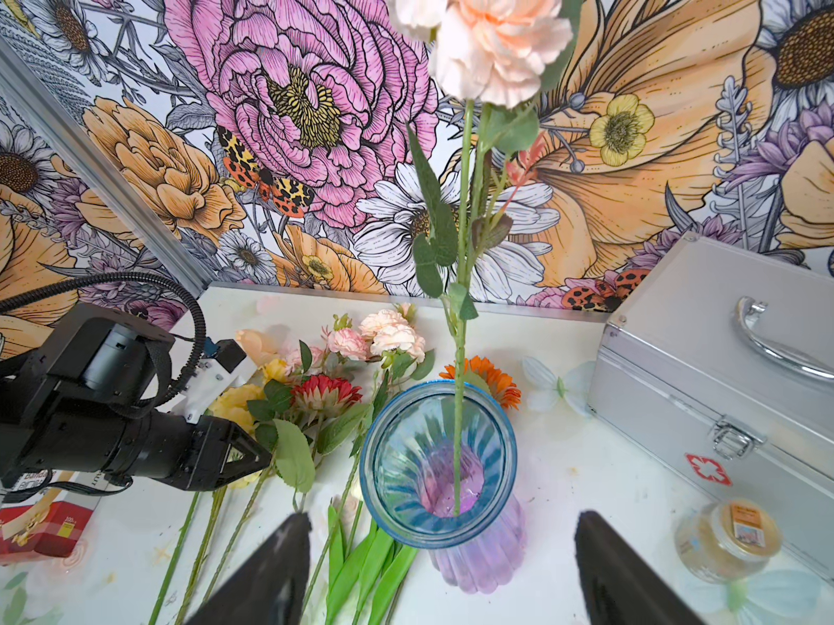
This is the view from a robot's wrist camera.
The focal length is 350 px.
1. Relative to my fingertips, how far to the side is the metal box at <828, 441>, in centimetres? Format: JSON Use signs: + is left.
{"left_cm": -26.1}
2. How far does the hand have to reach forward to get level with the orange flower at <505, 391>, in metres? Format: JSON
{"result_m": 0.290}
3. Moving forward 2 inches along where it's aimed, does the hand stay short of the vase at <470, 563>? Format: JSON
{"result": true}
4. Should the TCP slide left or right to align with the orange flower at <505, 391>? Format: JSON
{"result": "right"}
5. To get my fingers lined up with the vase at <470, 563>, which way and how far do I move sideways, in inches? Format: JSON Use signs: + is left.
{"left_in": -0.9}
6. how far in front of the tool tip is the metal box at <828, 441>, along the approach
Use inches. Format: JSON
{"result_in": 4.7}
